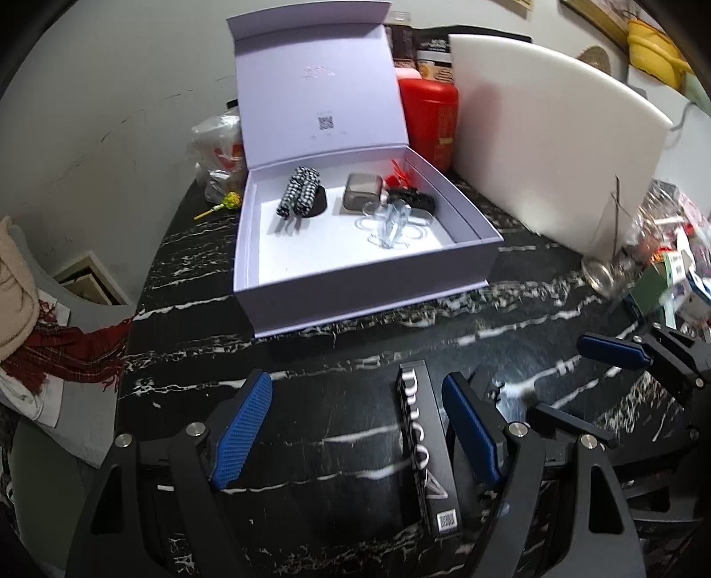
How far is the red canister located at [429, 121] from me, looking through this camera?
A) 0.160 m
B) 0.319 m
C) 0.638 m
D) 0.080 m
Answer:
B) 0.319 m
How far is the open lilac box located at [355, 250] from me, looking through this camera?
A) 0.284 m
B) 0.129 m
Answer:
A) 0.284 m
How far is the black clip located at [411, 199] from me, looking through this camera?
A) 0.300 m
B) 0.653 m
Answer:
A) 0.300 m
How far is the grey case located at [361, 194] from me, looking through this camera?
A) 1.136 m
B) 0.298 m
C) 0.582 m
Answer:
B) 0.298 m
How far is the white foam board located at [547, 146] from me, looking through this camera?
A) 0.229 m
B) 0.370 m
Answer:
A) 0.229 m
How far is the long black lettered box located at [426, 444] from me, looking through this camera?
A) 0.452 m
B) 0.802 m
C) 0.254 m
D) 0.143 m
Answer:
D) 0.143 m
